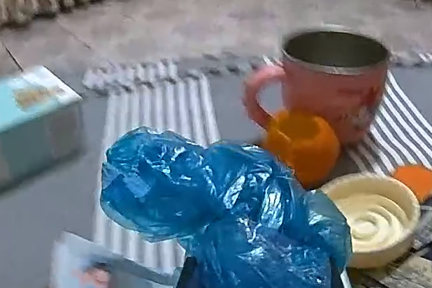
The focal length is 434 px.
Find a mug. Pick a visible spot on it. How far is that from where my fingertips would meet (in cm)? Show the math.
Where the fingertips would meet: pixel (257, 276), depth ≈ 13.1 cm
Mug: pixel (332, 87), depth ≈ 27.0 cm
Ahead = object depth - fingertip depth = 27.0 - 13.1 = 13.9 cm
Right of the fingertips ≈ 4.7 cm
Down from the fingertips ≈ -8.4 cm
Straight-line distance = sqrt(ahead^2 + right^2 + down^2) = sqrt(13.9^2 + 4.7^2 + (-8.4)^2) = 16.9 cm
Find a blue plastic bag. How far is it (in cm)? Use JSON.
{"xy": [250, 258], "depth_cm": 11.3}
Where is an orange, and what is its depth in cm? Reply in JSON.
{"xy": [300, 156], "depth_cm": 26.1}
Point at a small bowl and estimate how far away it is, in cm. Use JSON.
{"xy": [374, 217], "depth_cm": 24.4}
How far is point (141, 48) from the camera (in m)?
1.639
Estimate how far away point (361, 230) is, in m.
0.235
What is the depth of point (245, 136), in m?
0.321
